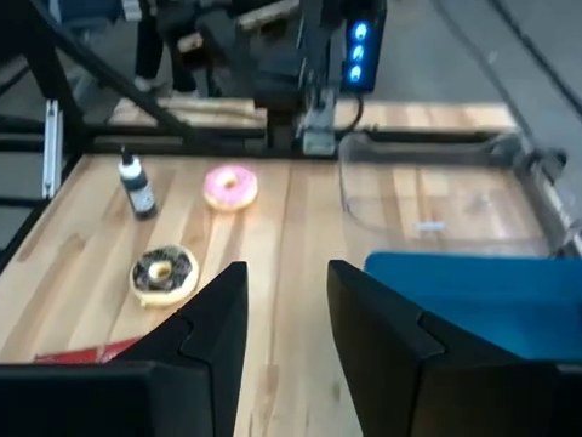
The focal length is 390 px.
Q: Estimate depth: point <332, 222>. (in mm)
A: 565 mm
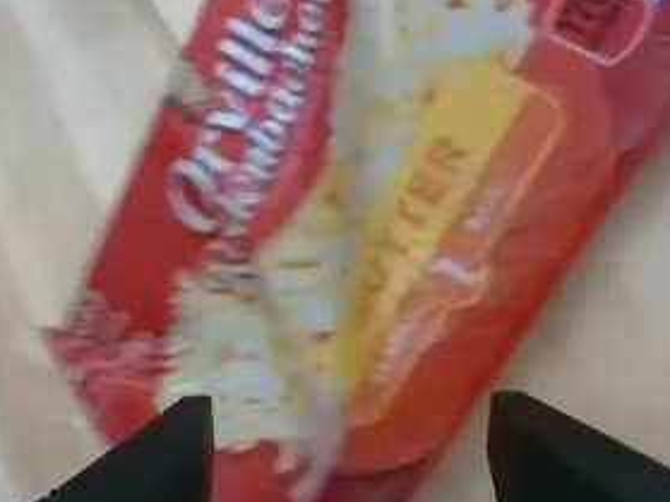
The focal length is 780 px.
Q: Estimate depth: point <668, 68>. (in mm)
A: 114 mm
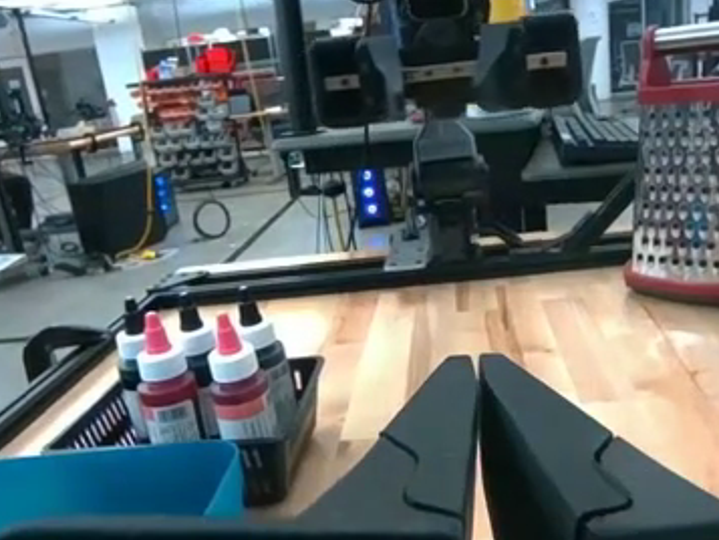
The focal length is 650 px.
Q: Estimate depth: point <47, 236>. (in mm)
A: 5001 mm
